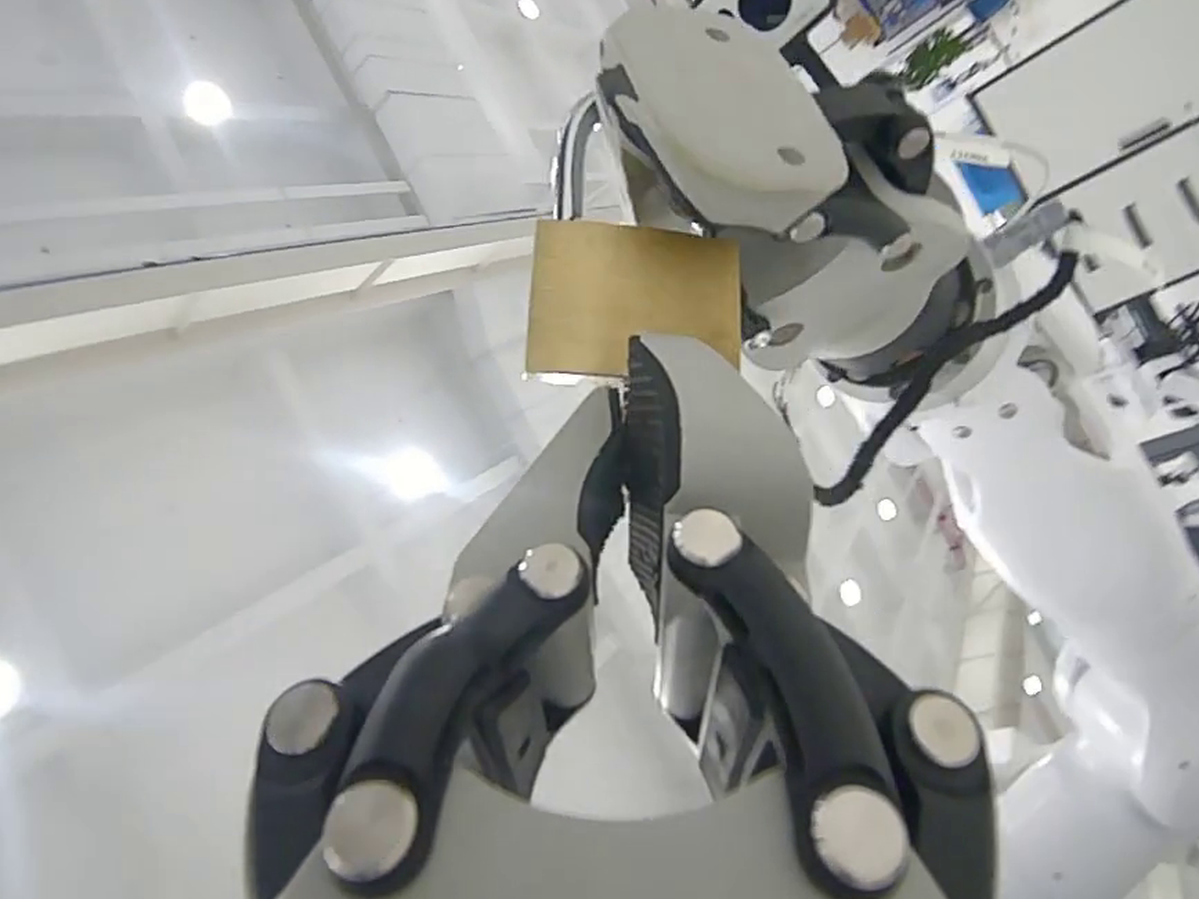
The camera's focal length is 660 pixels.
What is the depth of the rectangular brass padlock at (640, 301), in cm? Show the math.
Physical size ~ 4.6 cm
Opposite edges: (529, 295), (741, 308)
Apparent size = sqrt((741 - 529)**2 + (308 - 295)**2) = 212 px
Distance from the camera = focal length * physical size / apparent size = 660 * 4.6 / 212 = 14.3 cm
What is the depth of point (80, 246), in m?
3.062
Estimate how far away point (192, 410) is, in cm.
281.9
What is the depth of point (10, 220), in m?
2.887
